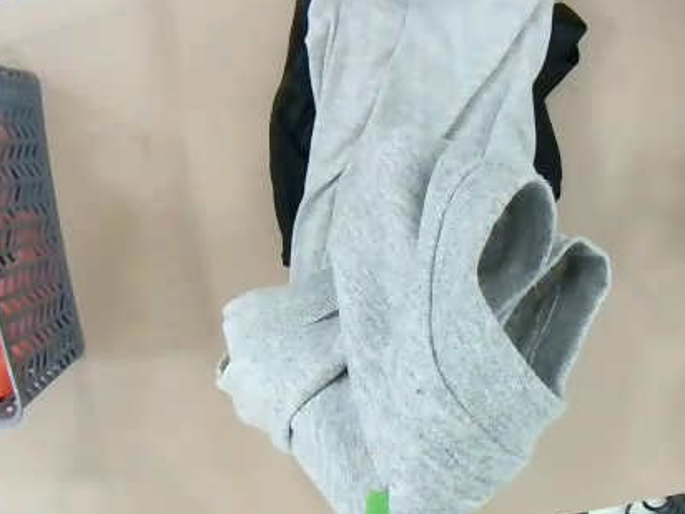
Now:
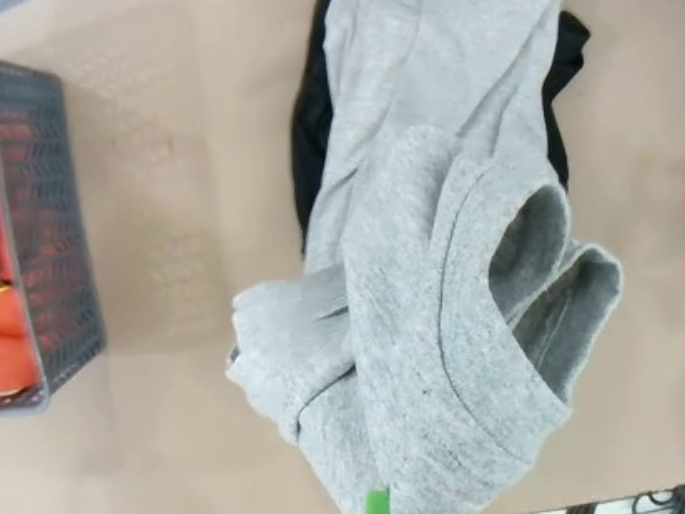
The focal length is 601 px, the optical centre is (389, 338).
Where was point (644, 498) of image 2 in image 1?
[637, 503]
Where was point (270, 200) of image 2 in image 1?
[250, 201]
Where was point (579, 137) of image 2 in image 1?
[574, 137]
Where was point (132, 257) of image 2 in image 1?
[110, 260]
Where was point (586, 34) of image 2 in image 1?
[582, 28]
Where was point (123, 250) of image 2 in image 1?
[102, 253]
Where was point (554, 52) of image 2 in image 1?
[547, 47]
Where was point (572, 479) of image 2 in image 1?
[563, 487]
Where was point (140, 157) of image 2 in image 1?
[117, 157]
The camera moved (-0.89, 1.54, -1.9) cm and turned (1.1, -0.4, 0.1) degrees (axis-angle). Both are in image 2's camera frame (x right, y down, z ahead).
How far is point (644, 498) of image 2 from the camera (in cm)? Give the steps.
In image 1: (637, 503)
Lens distortion: too large to triangulate
Depth ≈ 71.8 cm
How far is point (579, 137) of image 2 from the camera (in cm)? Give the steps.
In image 1: (574, 137)
Lens distortion: too large to triangulate
Depth ≈ 46.8 cm
